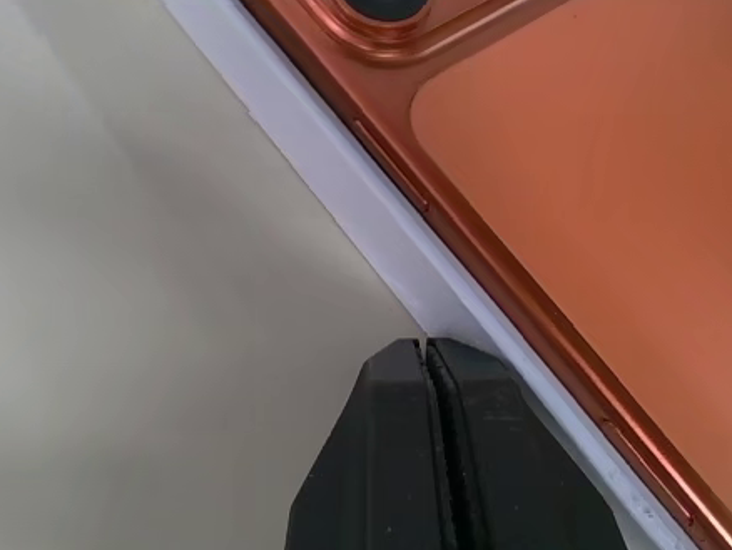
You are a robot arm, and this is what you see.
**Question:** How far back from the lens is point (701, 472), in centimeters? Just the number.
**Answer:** 8.2

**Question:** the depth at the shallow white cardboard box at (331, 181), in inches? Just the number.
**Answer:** 4.0

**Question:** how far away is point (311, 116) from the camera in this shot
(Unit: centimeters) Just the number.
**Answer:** 9.8

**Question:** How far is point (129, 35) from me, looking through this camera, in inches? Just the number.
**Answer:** 4.6

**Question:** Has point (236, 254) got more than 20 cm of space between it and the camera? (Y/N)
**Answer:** N.

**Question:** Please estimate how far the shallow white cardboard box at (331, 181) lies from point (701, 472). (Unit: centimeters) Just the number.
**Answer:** 6.5

